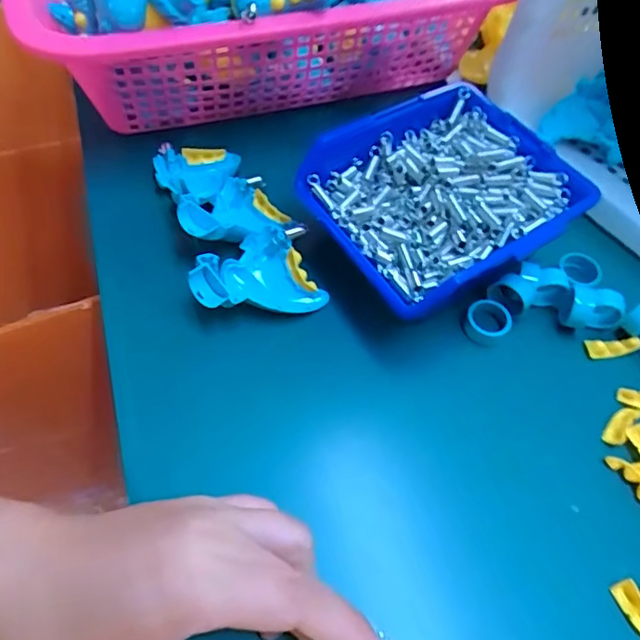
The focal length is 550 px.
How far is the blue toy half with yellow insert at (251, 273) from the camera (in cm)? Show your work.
Edge pixels: (188, 285), (329, 295)
True size ~ 8.2 cm
Size in pixels = sqrt((329 - 188)**2 + (295 - 285)**2) = 141 px
Distance = focal length * true size / size in pixels = 550 * 8.2 / 141 = 32.0 cm
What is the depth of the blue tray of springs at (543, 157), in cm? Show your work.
Edge pixels: (351, 262), (519, 120)
True size ~ 13.3 cm
Size in pixels = sqrt((519 - 351)**2 + (262 - 120)**2) = 220 px
Distance = focal length * true size / size in pixels = 550 * 13.3 / 220 = 33.2 cm
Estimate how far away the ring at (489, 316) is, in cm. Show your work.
Edge pixels: (466, 319), (512, 319)
True size ~ 2.7 cm
Size in pixels = 512 - 466 = 46 px
Distance = focal length * true size / size in pixels = 550 * 2.7 / 46 = 32.3 cm
